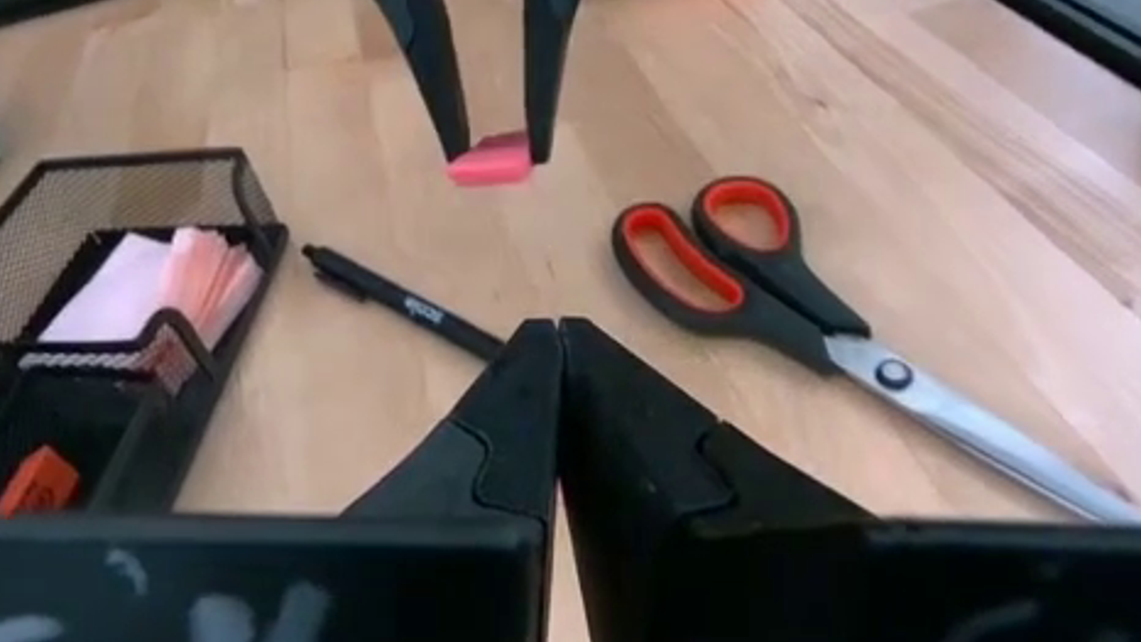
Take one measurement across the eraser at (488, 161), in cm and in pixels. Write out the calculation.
Actual size ≈ 2.2 cm
Endpoints: (448, 169), (527, 155)
Size in the image = √((527 − 448)² + (169 − 155)²) = 80 px
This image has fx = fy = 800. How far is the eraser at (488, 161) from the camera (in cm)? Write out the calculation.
Distance from the camera = focal length × actual size ÷ size in the image = 800 × 2.2 ÷ 80 = 22.0 cm
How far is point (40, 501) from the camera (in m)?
0.266
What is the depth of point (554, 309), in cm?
30.3
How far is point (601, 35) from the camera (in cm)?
44.4
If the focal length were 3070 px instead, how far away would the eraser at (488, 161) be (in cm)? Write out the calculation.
Distance from the camera = focal length × actual size ÷ size in the image = 3070 × 2.2 ÷ 80 = 84.4 cm
